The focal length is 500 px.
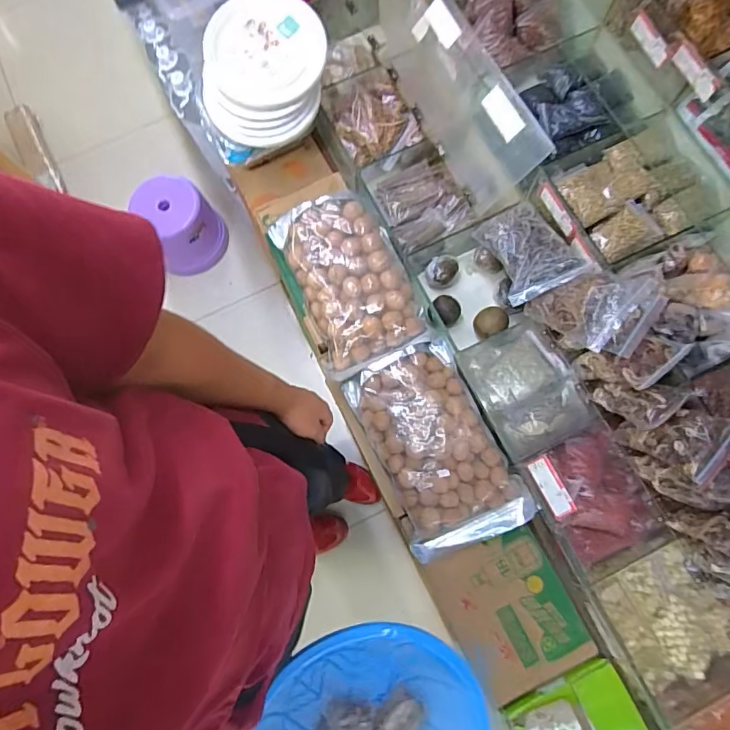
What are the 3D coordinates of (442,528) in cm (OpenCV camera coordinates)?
(12.2, 25.5, 77.7)

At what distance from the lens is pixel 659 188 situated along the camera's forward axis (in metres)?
0.80

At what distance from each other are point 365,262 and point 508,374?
0.31 meters

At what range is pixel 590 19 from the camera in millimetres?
901

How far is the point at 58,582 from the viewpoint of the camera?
0.21 m

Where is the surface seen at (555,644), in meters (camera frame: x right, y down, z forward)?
(0.294, 0.433, 0.767)

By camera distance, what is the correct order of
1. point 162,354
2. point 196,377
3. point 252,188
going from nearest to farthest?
1. point 162,354
2. point 196,377
3. point 252,188

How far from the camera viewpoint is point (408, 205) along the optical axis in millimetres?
965

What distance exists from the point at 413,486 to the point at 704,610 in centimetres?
47.0

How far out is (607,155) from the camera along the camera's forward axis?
2.716ft

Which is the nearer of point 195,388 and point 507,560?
point 195,388

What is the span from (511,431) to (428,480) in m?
0.15

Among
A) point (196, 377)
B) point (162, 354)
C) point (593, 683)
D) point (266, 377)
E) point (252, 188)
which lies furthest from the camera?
point (252, 188)

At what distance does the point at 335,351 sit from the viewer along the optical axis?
0.85 m

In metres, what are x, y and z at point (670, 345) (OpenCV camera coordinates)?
(0.438, -0.028, 0.710)

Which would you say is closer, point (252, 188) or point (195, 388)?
point (195, 388)

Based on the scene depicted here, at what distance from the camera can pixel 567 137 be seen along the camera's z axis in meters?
0.88

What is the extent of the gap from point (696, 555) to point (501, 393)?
0.35 m

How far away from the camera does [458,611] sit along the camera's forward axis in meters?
0.79

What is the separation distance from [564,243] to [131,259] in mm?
660

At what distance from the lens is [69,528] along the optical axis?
0.22m

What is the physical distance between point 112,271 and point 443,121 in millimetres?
817
